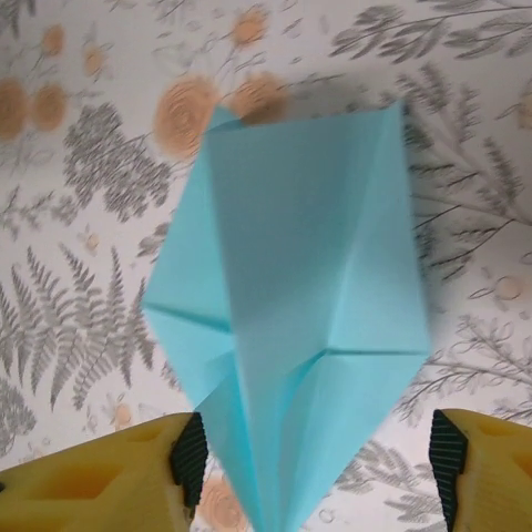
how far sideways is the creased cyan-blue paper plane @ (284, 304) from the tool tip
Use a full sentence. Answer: Measured left/right from the fingertips, the creased cyan-blue paper plane @ (284, 304) sits 12 millimetres left.
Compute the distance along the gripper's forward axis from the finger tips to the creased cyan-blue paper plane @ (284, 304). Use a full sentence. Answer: In the gripper's forward direction, the gap from the tips to the creased cyan-blue paper plane @ (284, 304) measures 79 millimetres.
